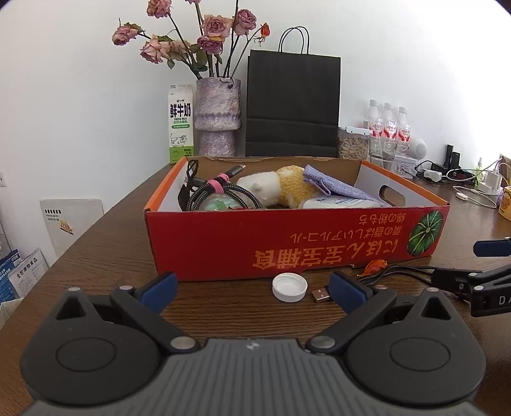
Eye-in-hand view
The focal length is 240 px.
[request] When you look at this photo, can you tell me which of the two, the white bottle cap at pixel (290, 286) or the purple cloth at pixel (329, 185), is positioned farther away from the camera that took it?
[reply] the purple cloth
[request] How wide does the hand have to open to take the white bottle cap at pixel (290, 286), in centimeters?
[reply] around 3.0 cm
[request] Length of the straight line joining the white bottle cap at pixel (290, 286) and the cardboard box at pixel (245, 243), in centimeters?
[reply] around 5.3 cm
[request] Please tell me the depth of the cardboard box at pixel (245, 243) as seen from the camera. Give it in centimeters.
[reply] around 19.2 cm
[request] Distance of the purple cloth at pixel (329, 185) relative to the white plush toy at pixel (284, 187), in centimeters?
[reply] around 7.8 cm
